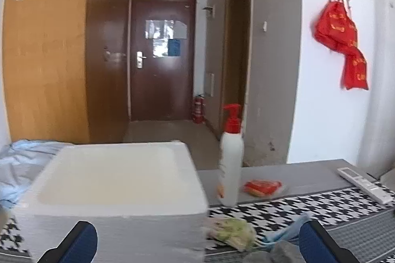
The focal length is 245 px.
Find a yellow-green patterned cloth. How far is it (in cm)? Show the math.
Location: (233, 231)
Edges: (226, 245), (238, 218)
Apparent span = sqrt((238 - 226)^2 + (245 - 218)^2) = 30 px
Actual span ≈ 4.7 cm
Distance = focal length * actual span / apparent span = 245 * 4.7 / 30 = 38.4 cm
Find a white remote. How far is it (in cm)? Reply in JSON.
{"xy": [367, 185], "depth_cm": 51.4}
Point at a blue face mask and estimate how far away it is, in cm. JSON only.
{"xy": [283, 231], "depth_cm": 35.7}
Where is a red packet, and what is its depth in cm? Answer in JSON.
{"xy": [263, 187], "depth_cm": 50.9}
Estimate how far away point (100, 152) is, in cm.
32.2
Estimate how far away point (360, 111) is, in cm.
154.1
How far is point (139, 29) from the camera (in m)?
3.375
